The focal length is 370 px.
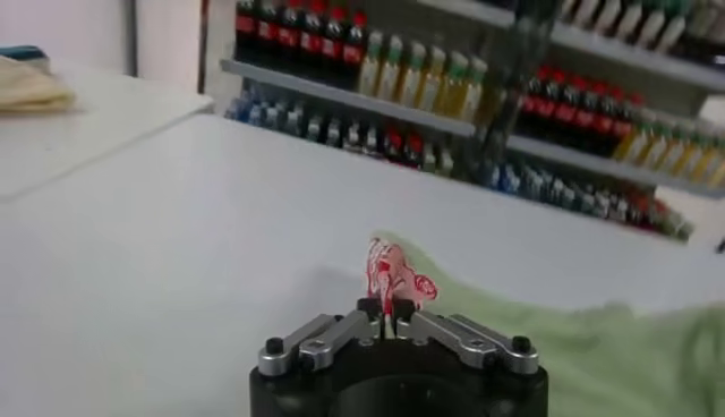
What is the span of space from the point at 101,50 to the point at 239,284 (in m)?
2.164

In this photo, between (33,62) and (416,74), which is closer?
(33,62)

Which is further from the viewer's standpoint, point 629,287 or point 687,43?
point 687,43

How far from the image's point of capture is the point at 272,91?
1.526 meters

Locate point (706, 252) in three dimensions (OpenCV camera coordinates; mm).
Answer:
(525, 57, 565)

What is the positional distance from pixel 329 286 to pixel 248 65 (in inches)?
45.25

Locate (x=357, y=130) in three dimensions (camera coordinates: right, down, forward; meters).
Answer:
(-0.020, -0.320, 1.430)

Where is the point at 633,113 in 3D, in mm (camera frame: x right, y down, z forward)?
(946, -351, 1290)

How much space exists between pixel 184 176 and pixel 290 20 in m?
1.016

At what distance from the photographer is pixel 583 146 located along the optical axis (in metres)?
1.346

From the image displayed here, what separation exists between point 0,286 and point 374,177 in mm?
364

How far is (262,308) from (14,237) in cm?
17.3

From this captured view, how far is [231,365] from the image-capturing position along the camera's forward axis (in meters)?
0.207

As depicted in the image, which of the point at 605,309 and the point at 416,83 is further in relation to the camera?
the point at 416,83

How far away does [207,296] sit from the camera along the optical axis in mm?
246

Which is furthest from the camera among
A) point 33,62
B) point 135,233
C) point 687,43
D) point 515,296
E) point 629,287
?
point 687,43

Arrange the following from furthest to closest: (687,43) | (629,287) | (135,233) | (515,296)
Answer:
1. (687,43)
2. (629,287)
3. (515,296)
4. (135,233)

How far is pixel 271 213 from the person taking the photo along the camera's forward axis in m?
0.350

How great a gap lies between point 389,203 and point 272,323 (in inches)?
8.92

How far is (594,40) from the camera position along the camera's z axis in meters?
1.175

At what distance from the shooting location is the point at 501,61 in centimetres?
119.7

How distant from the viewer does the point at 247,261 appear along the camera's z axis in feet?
0.938

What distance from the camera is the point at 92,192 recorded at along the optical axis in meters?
0.311
